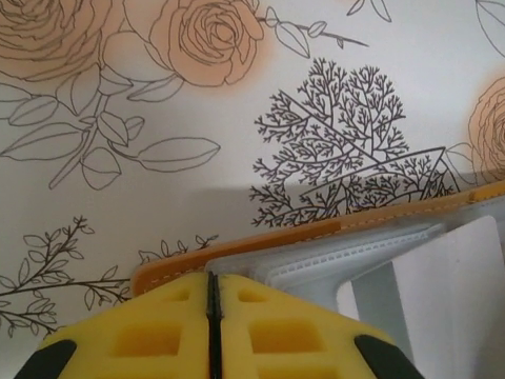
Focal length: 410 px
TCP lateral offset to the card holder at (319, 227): Right 0.029m.
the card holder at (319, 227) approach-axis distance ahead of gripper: 0.022m.
